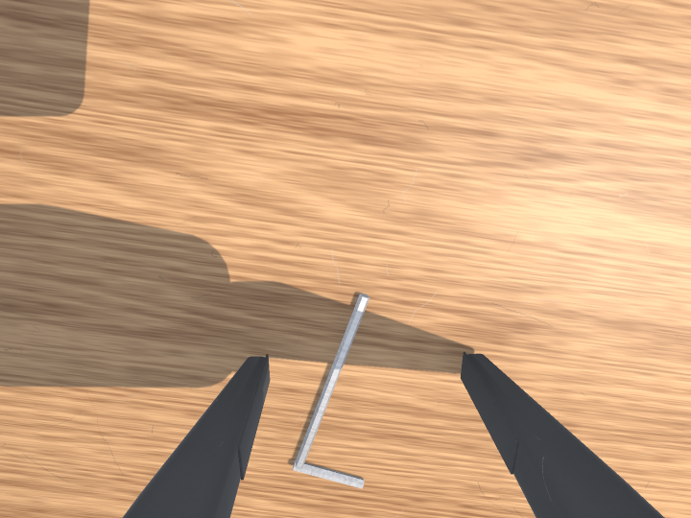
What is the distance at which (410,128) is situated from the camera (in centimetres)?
10.6

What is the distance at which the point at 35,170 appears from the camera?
110mm

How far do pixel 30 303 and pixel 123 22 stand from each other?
0.091 meters

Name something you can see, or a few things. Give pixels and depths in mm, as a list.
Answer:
- hex key (324,401): 130 mm

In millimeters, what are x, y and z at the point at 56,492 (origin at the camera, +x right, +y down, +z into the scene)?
(-111, 90, 146)

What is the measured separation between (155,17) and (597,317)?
6.14 inches

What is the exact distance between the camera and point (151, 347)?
0.127 metres

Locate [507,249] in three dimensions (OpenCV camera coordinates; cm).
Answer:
(5.0, -0.3, 11.6)

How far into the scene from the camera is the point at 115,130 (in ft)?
0.349

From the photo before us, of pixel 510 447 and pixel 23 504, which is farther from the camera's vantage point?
pixel 23 504

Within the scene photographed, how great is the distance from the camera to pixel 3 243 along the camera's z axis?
0.381 feet

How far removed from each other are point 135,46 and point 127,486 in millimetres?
153

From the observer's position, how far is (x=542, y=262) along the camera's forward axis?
0.118 meters

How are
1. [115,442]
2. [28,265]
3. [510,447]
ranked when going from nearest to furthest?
1. [510,447]
2. [28,265]
3. [115,442]

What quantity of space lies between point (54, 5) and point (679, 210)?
181mm

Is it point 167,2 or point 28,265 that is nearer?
point 167,2

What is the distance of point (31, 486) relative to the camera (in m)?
0.145

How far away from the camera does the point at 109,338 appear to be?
126mm
